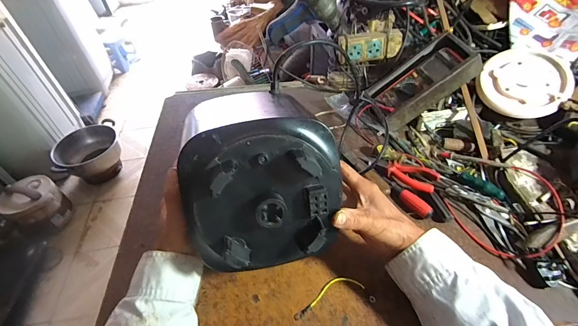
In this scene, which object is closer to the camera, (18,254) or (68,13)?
(18,254)

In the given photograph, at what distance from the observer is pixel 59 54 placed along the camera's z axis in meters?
1.987

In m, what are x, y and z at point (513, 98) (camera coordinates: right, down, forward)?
(0.441, -0.127, 0.607)

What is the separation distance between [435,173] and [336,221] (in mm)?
292

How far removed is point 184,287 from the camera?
1.140ft

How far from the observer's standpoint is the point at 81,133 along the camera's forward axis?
1.611 meters

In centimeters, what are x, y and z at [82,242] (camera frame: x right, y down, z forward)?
(-96.2, 37.0, 139.4)

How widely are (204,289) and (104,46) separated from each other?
2537mm

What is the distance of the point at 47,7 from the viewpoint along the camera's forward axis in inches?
70.98

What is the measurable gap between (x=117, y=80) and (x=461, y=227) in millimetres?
2682

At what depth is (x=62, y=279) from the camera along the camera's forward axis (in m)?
1.258

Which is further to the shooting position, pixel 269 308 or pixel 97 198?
pixel 97 198

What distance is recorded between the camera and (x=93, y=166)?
161.3 centimetres

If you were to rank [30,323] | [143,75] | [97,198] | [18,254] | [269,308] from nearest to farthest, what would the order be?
[269,308] < [30,323] < [18,254] < [97,198] < [143,75]

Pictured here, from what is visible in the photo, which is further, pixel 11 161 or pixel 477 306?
pixel 11 161

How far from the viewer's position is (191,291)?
35.4cm

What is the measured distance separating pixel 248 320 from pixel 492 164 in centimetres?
48.8

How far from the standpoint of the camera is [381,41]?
26.13 inches

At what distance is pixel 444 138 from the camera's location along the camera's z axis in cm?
61.1

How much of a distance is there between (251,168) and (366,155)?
357mm

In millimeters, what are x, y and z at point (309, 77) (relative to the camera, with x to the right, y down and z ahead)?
(54, -228, 813)

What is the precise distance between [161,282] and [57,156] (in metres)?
1.603

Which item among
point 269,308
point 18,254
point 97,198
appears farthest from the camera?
point 97,198
